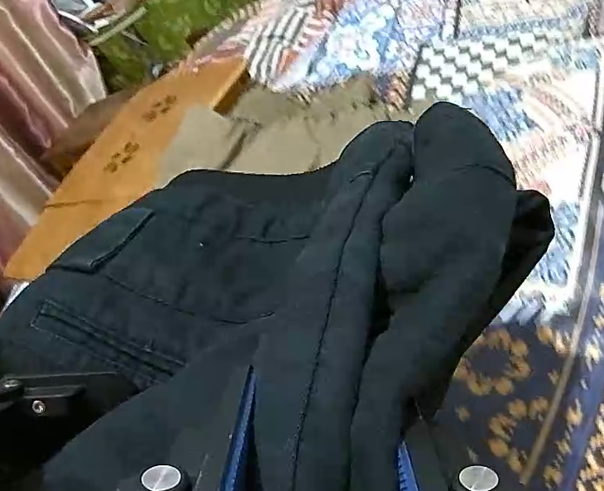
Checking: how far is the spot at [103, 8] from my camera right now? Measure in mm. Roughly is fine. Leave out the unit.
1563
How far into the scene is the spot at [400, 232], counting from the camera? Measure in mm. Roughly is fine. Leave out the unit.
125
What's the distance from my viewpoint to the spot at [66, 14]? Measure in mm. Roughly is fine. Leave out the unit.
1642
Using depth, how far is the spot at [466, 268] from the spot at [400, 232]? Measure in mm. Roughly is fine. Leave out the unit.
19
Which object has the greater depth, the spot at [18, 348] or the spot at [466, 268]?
spot at [18, 348]
